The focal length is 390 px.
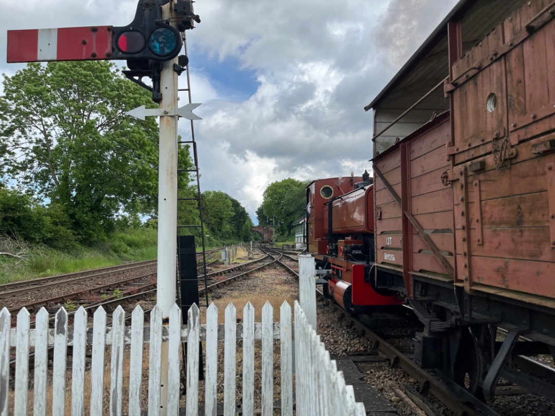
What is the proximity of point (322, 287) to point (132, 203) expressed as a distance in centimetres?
1646

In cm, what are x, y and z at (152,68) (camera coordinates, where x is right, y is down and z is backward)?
(-115, -128, -361)

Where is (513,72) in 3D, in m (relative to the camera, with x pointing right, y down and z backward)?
(1.54, -0.88, -2.57)

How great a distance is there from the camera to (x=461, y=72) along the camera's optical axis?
325cm

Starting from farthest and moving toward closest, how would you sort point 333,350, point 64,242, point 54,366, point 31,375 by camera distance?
point 64,242, point 333,350, point 31,375, point 54,366

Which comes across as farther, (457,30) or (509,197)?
(457,30)

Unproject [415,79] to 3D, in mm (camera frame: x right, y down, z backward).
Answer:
(1823, -1688, -5191)

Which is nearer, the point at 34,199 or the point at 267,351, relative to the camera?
the point at 267,351

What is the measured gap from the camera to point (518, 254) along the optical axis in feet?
8.06

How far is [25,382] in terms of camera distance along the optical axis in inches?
120

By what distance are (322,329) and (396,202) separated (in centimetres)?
330

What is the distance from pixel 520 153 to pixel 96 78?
2457cm

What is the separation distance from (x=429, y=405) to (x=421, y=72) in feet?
12.5

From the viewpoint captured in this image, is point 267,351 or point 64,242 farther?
point 64,242

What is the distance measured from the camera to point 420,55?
13.9 ft

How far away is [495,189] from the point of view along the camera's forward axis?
2.70m

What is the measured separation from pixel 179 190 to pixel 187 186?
17.7ft

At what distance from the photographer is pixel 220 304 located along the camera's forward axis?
9.55 m

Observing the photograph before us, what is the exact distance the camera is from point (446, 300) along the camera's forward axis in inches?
150

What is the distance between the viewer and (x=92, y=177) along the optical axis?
22141mm

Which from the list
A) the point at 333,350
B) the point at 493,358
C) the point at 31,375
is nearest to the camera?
the point at 493,358

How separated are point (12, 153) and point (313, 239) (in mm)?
19657

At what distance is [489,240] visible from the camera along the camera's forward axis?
2.76m
